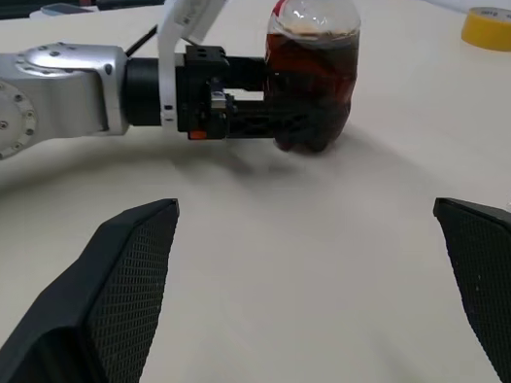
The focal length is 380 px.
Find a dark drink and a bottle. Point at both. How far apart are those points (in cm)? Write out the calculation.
Dark drink: pixel (313, 67), depth: about 26.6 cm
Bottle: pixel (313, 38), depth: about 25.7 cm
Difference in the image plane: about 1.7 cm
Depth difference = 26.6 - 25.7 = 0.9 cm
Straight-line distance = sqrt(difference in the image plane^2 + depth difference^2) = sqrt(1.7^2 + 0.9^2) = 1.9 cm
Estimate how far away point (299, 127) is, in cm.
28.5
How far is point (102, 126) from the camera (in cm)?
26.3
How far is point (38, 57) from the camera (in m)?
0.239
